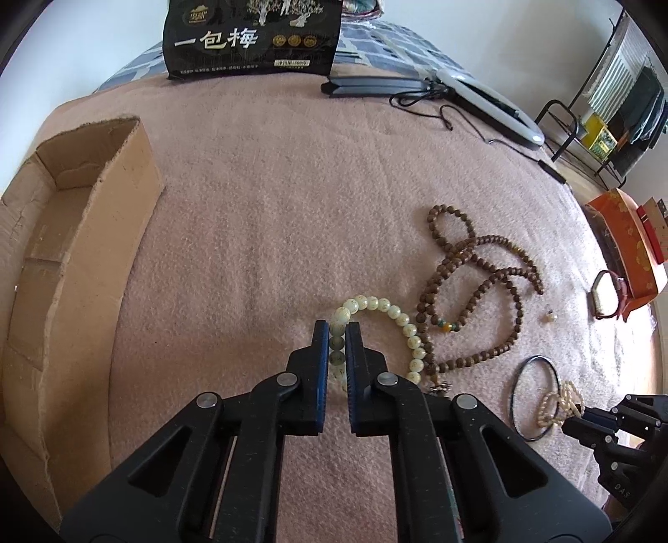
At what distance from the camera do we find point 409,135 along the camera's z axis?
0.24 meters

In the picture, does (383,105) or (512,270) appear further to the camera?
(383,105)

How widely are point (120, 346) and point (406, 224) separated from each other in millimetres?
207

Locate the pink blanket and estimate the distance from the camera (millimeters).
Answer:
(292,209), 169 millimeters

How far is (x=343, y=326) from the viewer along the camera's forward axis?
0.13 metres

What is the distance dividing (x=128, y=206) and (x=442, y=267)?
20.1 centimetres

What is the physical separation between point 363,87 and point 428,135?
3.87 inches

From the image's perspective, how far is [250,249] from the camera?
0.15 m

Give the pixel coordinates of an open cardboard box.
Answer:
(84, 234)

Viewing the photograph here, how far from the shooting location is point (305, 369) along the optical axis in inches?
3.37

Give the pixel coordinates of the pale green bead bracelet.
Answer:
[393,311]

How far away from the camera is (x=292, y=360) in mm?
92

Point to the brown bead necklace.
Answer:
(480,300)

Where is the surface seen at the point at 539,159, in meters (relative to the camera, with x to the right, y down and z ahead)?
(0.352, -0.179, 0.312)

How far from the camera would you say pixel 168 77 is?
22.7 centimetres

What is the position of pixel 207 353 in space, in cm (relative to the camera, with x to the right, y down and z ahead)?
(-6.7, 4.7, 11.8)

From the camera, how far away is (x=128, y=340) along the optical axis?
10.9 cm

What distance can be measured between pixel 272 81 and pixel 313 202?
0.21 metres

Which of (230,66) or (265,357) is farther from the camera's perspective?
(230,66)

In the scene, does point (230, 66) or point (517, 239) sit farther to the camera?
point (230, 66)

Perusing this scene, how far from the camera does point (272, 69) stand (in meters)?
0.26
